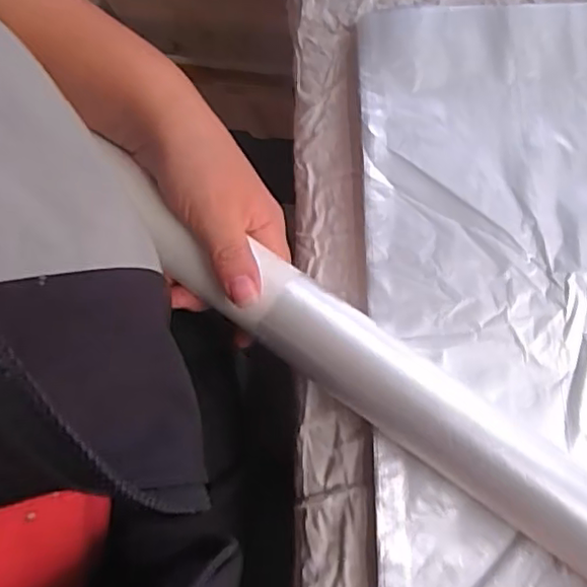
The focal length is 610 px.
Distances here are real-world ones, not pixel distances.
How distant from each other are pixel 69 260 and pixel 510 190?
236mm

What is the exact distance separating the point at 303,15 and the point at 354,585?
1.075 ft

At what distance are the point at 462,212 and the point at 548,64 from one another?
114 mm

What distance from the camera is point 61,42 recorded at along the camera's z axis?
0.989 feet

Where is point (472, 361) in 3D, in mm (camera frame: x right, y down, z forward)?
(96, 34, 327)

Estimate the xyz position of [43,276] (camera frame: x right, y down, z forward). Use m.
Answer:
(-0.076, -0.008, 0.208)

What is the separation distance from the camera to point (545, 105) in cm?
34.3

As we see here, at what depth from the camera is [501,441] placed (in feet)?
0.976

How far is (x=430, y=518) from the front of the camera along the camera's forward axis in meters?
0.323

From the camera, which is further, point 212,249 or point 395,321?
point 395,321

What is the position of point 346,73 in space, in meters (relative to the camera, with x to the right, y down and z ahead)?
(0.033, -0.140, 0.370)

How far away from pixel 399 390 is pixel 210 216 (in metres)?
0.122

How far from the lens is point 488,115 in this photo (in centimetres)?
34.6

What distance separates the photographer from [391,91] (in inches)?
13.88

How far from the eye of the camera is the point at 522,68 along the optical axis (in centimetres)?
34.5

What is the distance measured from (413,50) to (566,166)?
11.8 centimetres

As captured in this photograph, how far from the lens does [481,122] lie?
1.138 ft

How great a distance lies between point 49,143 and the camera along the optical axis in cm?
23.1

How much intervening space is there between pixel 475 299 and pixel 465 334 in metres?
0.019
